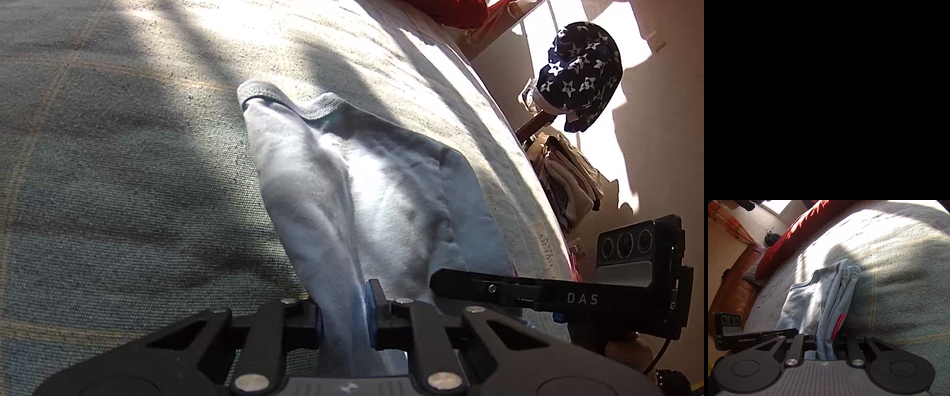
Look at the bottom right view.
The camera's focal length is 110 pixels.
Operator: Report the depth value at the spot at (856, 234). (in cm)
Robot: approximately 24.2cm
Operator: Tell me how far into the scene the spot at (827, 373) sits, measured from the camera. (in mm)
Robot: approximately 48mm
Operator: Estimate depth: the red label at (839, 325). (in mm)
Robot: approximately 111mm
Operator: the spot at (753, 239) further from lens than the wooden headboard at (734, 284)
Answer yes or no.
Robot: yes
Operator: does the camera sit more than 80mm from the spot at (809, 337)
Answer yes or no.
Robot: yes
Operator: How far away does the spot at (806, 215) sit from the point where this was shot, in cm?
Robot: approximately 57.0cm
